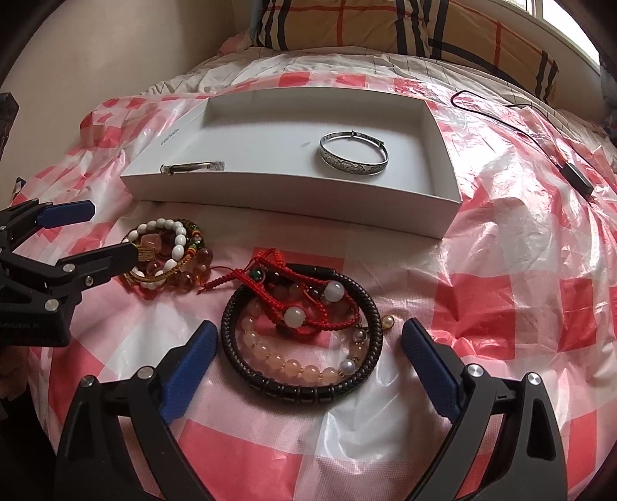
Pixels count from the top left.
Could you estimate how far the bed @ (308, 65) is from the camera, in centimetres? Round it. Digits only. 49
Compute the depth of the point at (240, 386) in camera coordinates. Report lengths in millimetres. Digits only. 96
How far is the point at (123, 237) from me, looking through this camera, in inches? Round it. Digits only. 6
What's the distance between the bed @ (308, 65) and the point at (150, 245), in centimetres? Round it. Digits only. 64
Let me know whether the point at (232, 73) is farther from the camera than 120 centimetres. Nope.
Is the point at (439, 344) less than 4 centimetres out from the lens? Nope.
